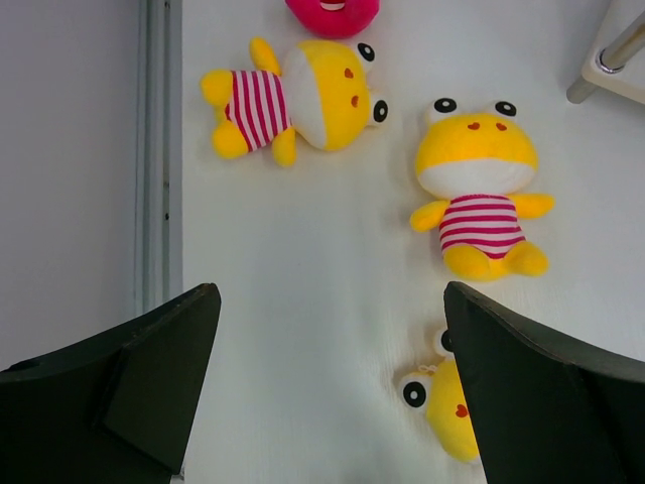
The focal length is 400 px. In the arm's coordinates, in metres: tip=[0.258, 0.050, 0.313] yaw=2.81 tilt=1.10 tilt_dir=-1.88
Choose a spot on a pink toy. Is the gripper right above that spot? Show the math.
Pink toy: at (333, 19)
Where the gripper would land: (344, 321)
Gap right in the image ≈ -0.010 m
Gap up in the image ≈ 0.348 m
Image right, in the arm's axes = (cos(yaw), sin(yaw)) = (cos(2.81), sin(2.81)) = (-0.946, 0.326)
Image up, in the arm's axes = (-sin(yaw), cos(yaw)) = (-0.326, -0.946)
Move = gap right × image right + gap up × image up = -0.010 × (-0.946, 0.326) + 0.348 × (-0.326, -0.946) = (-0.104, -0.332) m
Goal = tip + move = (0.258, 0.050) + (-0.104, -0.332) = (0.154, -0.282) m
Distance to move = √((-0.104)² + (-0.332)²) = 0.348 m
Lined up (within 0.02 m)? 0.348 ≥ 0.02, so no
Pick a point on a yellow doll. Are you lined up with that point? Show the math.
Yellow doll: at (476, 158)
Where the gripper would land: (344, 321)
Gap right in the image ≈ 0.131 m
Gap up in the image ≈ 0.152 m
Image right, in the arm's axes = (cos(yaw), sin(yaw)) = (cos(2.81), sin(2.81)) = (-0.946, 0.326)
Image up, in the arm's axes = (-sin(yaw), cos(yaw)) = (-0.326, -0.946)
Move = gap right × image right + gap up × image up = 0.131 × (-0.946, 0.326) + 0.152 × (-0.326, -0.946) = (-0.173, -0.101) m
Goal = tip + move = (0.258, 0.050) + (-0.173, -0.101) = (0.085, -0.051) m
Distance to move = √((-0.173)² + (-0.101)²) = 0.200 m
Lined up (within 0.02 m)? 0.200 ≥ 0.02, so no
